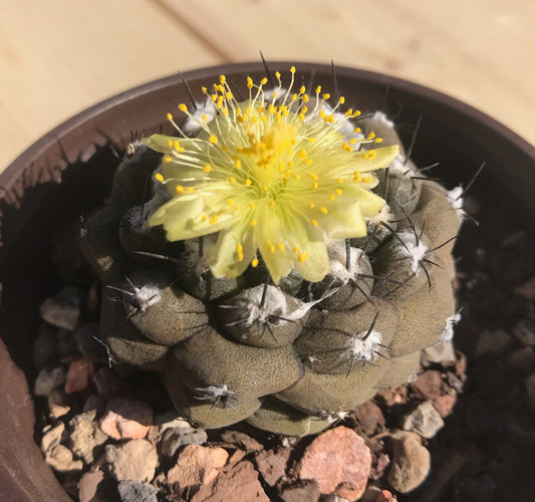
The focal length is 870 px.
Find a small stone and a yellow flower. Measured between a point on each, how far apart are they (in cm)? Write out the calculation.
Small stone: pixel (197, 465), depth ≈ 14.5 cm
Yellow flower: pixel (268, 179), depth ≈ 12.3 cm
Gap across the image ≈ 4.7 cm
Depth gap = 14.5 - 12.3 = 2.2 cm
Total distance = √(gap across the image² + depth gap²) = √(4.7² + 2.2²) = 5.2 cm
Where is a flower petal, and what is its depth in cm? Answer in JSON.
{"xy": [186, 219], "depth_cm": 11.5}
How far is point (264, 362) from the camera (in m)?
0.13
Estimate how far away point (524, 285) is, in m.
0.17
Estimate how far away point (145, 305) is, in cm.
12.5
